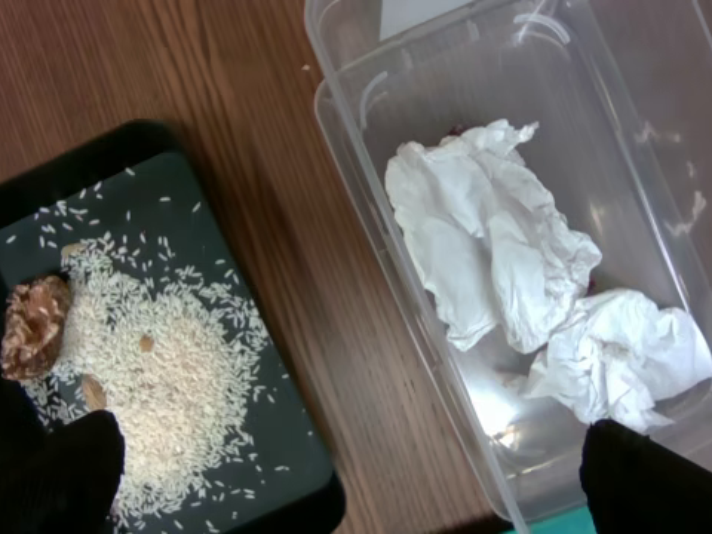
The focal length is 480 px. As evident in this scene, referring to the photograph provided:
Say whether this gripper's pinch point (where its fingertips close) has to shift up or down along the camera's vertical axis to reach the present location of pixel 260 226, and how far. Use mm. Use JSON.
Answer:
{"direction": "up", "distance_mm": 61}

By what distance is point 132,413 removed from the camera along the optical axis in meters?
0.320

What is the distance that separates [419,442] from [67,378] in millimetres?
240

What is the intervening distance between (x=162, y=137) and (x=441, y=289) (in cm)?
19.8

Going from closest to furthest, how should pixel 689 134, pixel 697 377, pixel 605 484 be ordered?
pixel 605 484 < pixel 689 134 < pixel 697 377

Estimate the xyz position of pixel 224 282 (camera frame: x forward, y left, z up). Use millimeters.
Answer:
(319, 87, -10)

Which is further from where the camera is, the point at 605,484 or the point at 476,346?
the point at 476,346

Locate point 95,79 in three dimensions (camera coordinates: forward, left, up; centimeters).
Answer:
(31.8, 17.3, 12.5)

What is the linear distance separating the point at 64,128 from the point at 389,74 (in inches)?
8.60

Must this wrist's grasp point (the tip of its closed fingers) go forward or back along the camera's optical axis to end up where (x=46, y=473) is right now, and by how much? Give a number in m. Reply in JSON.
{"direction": "back", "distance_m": 0.023}

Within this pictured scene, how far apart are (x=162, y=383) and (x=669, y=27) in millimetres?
383

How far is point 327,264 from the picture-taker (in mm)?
323

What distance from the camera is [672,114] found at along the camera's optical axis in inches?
11.79

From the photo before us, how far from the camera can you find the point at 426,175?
25.4 centimetres

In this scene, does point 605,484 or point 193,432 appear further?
point 193,432

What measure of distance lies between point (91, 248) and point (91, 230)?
0.012 meters

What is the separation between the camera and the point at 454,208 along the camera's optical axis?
258mm

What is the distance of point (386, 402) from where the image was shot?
32.7cm

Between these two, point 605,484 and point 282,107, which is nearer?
point 605,484

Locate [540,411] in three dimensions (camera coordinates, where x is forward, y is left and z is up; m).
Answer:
(0.328, -0.126, -0.099)

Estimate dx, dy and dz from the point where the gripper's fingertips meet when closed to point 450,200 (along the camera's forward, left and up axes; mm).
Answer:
(161, -51, 69)

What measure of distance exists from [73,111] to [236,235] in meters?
0.136

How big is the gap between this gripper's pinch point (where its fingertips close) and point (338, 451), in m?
0.250

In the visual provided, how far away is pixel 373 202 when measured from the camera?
1.038 feet

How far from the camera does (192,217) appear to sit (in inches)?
12.50

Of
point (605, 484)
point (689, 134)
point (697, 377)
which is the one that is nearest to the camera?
point (605, 484)

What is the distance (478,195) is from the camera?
0.830ft
